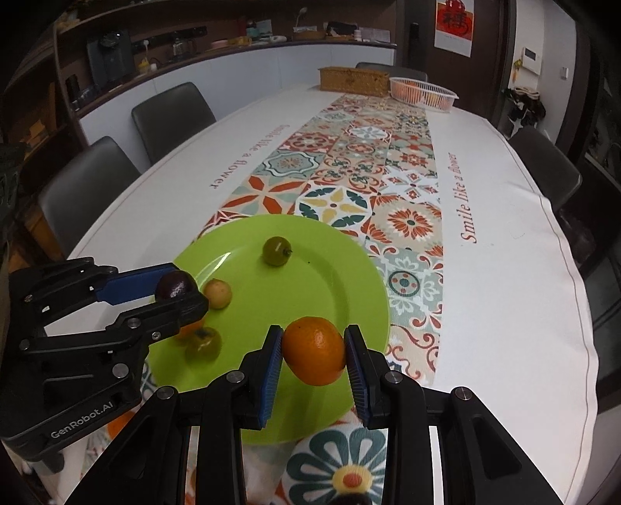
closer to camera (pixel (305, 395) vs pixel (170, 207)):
Pixel (305, 395).
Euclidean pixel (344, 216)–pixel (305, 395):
0.203 meters.
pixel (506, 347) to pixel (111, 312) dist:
0.440 meters.
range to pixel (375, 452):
0.134 meters.
